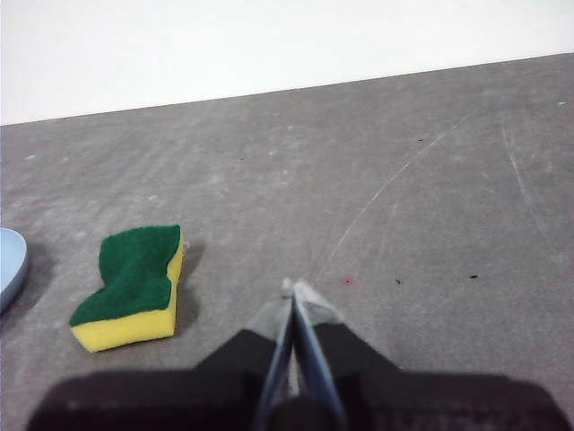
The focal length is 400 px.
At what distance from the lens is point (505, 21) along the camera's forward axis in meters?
0.676

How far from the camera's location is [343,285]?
0.310 metres

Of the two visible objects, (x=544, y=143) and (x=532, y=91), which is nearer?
(x=544, y=143)

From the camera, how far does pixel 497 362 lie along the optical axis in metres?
0.238

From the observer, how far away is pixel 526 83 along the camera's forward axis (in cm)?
60.8

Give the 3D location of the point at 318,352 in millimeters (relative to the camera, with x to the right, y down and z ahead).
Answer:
(5, 30, 87)

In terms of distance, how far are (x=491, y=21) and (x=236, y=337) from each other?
76.3 cm

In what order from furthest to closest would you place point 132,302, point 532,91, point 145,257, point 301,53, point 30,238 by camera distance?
point 301,53, point 532,91, point 30,238, point 145,257, point 132,302

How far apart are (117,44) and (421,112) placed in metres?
0.553

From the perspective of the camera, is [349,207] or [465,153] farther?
[465,153]

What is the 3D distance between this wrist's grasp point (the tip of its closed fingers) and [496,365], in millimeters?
168

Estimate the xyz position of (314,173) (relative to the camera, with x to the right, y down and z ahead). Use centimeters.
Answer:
(2.3, -4.7, 46.8)

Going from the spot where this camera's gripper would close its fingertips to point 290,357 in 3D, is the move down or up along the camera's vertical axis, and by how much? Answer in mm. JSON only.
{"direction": "down", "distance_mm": 18}

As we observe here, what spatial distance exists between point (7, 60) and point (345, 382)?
3.108 feet

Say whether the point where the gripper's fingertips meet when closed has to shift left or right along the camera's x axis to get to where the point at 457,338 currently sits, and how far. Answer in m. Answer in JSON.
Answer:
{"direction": "right", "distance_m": 0.103}

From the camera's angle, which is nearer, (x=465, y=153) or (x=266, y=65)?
(x=465, y=153)

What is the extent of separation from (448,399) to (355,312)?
0.237 meters

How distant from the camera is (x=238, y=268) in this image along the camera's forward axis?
1.131 ft

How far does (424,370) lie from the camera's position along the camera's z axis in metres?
0.241

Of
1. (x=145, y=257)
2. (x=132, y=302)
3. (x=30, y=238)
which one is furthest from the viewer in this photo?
(x=30, y=238)

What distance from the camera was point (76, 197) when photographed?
0.505m

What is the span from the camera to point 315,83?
755mm

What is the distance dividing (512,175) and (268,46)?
490mm

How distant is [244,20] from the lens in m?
0.703

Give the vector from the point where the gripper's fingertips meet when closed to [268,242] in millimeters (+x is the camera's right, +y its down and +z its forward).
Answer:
(-23, 0, 236)

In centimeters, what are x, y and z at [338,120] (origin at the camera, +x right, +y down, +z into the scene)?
(6.6, -13.8, 59.8)

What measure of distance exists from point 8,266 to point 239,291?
0.231 meters
